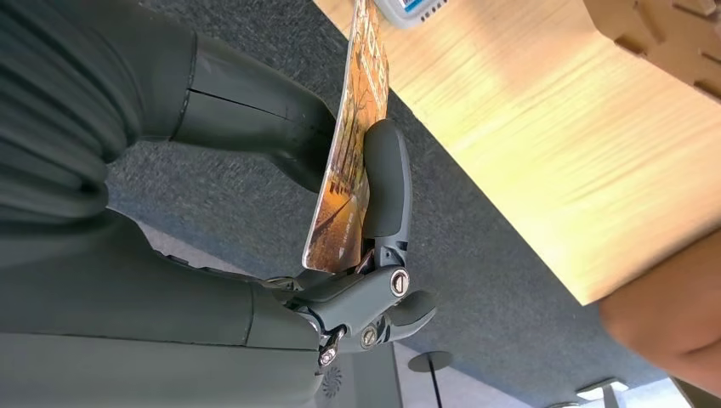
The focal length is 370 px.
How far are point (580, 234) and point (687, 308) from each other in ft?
0.534

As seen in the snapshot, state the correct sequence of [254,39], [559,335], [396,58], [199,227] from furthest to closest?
[559,335] → [199,227] → [254,39] → [396,58]

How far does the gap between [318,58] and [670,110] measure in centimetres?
79.7

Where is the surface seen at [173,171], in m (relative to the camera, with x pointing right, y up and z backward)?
(-0.575, 0.116, -1.129)

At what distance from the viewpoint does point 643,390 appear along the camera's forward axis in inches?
115.24

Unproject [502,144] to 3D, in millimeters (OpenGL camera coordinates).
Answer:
(120, 54, -307)

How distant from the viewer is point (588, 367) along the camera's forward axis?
2.518 metres

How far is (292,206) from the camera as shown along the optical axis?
126.1cm

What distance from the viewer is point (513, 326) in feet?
6.540

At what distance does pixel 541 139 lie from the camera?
1.011 feet

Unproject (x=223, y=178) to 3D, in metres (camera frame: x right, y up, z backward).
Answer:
(-0.434, 0.098, -1.164)

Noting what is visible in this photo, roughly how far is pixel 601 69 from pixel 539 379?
2833mm

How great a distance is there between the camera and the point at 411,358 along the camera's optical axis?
2107 millimetres

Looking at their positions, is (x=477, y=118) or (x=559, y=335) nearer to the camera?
(x=477, y=118)

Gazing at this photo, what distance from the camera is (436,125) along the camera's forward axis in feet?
0.945

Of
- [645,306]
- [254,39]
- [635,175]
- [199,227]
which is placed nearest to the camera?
[635,175]

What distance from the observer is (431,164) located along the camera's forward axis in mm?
1189

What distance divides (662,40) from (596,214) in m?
0.217

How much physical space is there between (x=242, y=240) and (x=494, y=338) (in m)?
1.519

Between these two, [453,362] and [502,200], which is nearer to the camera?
[502,200]

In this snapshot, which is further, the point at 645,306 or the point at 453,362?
the point at 453,362

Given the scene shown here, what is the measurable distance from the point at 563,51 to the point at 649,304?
35.8 cm

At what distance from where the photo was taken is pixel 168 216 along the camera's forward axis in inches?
48.86
